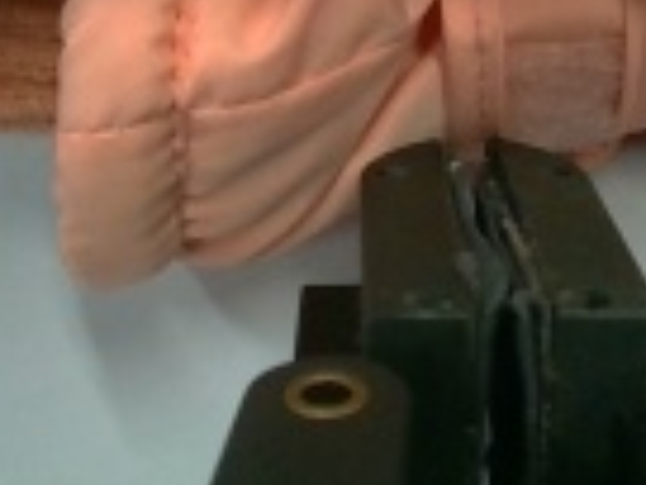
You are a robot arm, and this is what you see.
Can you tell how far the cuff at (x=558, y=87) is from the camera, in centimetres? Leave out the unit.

11.4

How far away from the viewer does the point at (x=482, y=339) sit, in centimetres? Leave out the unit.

8.3

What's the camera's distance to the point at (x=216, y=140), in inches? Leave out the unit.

3.8

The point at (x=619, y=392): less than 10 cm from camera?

yes

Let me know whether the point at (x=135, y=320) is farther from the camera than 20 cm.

no

